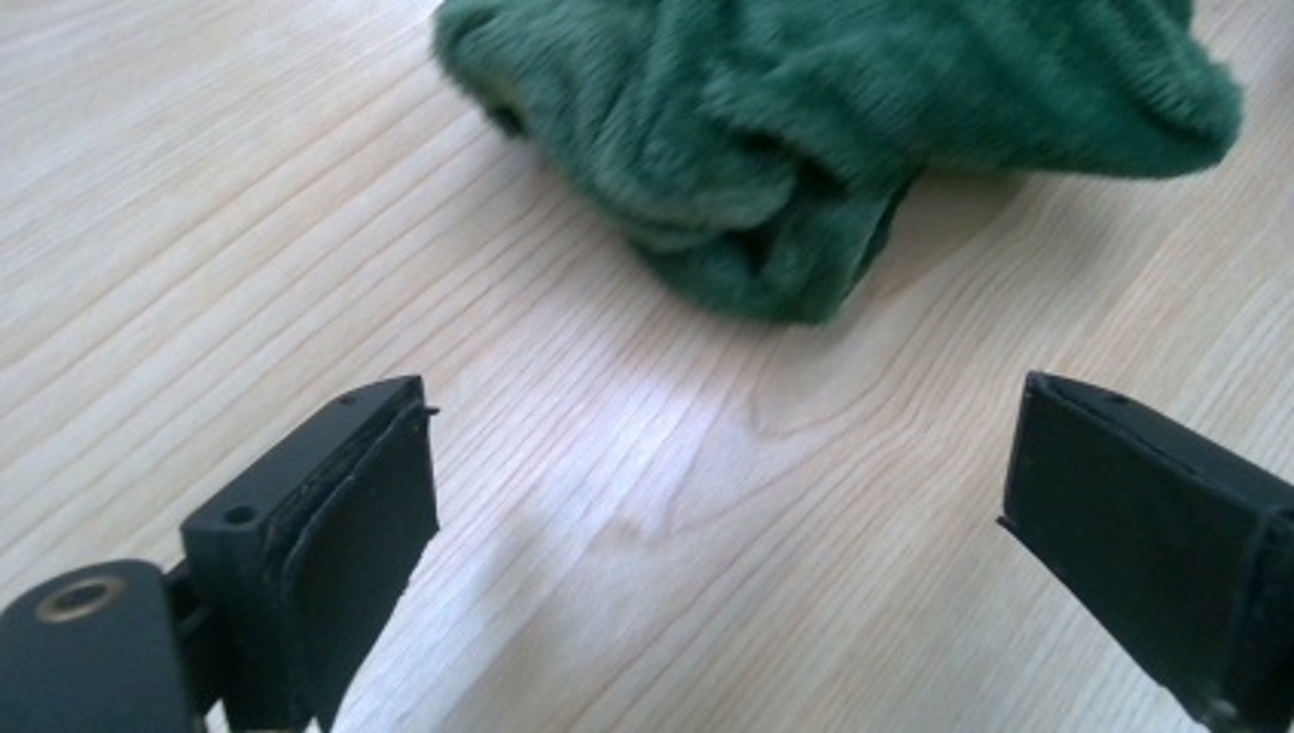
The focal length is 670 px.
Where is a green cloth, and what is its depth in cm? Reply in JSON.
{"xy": [743, 120], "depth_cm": 11.4}
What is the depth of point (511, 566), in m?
0.13
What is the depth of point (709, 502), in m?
0.13
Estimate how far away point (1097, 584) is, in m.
0.08
